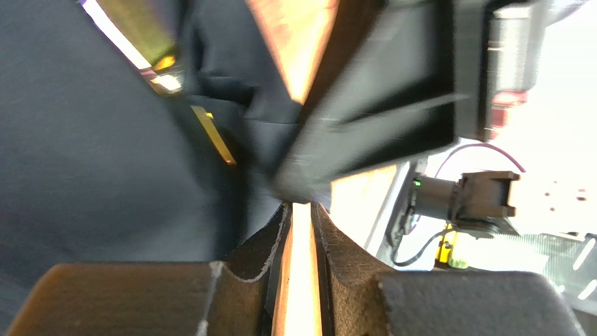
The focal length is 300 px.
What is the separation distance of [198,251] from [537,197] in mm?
387

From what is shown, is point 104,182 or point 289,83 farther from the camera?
point 289,83

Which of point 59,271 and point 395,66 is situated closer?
point 59,271

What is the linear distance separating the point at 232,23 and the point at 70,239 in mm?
108

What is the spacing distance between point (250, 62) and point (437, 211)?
38.6 cm

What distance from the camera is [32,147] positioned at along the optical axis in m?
0.088

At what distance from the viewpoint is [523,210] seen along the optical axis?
0.357 metres

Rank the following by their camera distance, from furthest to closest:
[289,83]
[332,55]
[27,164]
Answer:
[289,83] → [332,55] → [27,164]

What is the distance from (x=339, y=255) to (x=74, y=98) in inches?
3.72

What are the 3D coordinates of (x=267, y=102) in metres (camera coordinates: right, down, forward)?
(-0.019, -0.037, 0.165)

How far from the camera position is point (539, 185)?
358 mm

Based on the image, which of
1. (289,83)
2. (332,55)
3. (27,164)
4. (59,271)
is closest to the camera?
(59,271)

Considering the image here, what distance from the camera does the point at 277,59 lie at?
169mm

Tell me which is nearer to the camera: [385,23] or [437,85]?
[385,23]

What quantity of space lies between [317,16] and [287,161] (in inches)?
5.07

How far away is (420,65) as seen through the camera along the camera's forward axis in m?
0.114

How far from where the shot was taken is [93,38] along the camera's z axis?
9.6cm

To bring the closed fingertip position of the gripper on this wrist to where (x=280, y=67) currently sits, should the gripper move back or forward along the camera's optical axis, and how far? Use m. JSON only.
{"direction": "forward", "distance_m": 0.023}

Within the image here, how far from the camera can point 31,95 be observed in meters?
0.086

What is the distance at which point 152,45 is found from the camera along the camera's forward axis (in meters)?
0.111

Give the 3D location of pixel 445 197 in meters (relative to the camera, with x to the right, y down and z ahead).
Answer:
(0.206, 0.039, 0.437)

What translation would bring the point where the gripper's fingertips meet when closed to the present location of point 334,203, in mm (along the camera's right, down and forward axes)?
(28, 10, 119)

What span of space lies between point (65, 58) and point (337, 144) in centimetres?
9.3

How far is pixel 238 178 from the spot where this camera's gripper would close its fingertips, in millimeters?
38

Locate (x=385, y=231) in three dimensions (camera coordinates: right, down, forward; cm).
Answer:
(11.3, 8.2, 41.2)

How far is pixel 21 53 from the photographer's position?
8.2 centimetres

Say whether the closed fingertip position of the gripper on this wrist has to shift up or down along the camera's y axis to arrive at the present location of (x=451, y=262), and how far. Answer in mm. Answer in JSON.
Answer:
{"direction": "down", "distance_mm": 1201}
